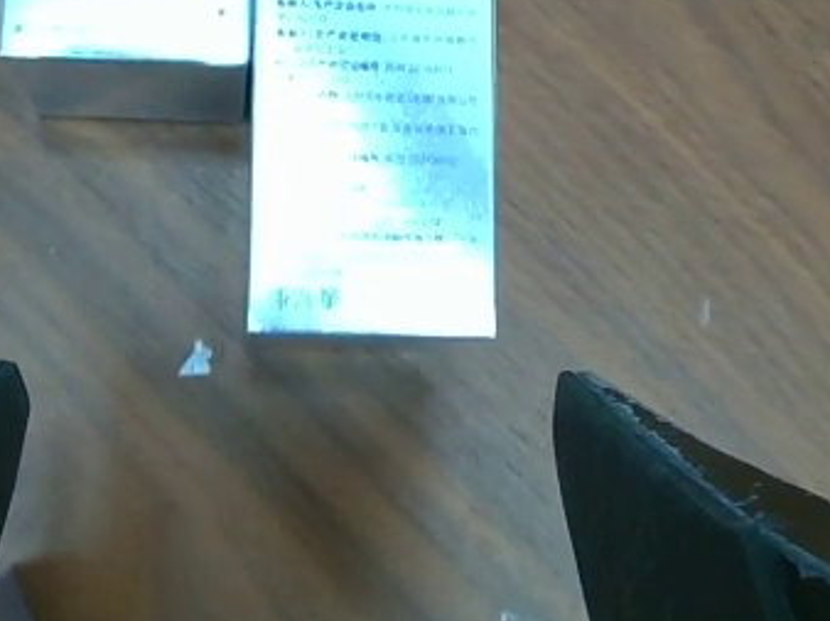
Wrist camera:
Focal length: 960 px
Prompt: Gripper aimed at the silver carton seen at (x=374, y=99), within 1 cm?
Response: no

